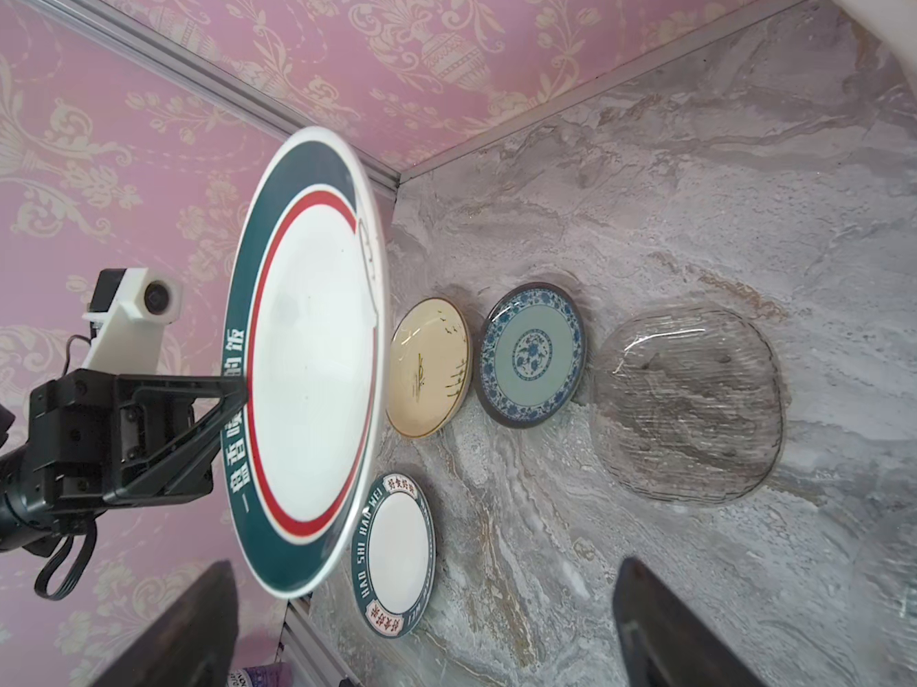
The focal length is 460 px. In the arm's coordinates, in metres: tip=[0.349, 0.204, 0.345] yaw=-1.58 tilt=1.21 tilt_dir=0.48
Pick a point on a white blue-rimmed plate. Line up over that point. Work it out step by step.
White blue-rimmed plate: pixel (305, 310)
Where the gripper would land: (844, 587)
Offset right in the picture ≈ -0.106 m
Offset up in the picture ≈ 0.114 m
Picture right, in the arm's axes = (cos(yaw), sin(yaw)) = (cos(-1.58), sin(-1.58)) = (-0.009, -1.000)
Picture up, in the arm's axes = (-sin(yaw), cos(yaw)) = (1.000, -0.009)
Move = offset right · picture right + offset up · picture up = -0.106 · (-0.009, -1.000) + 0.114 · (1.000, -0.009) = (0.115, 0.105) m
Goal = tip + move = (0.349, 0.204) + (0.115, 0.105) = (0.464, 0.309) m
Distance to move = √(0.115² + 0.105²) = 0.156 m
Lined up to begin with (within 0.02 m)? 0.156 ≥ 0.02, so no
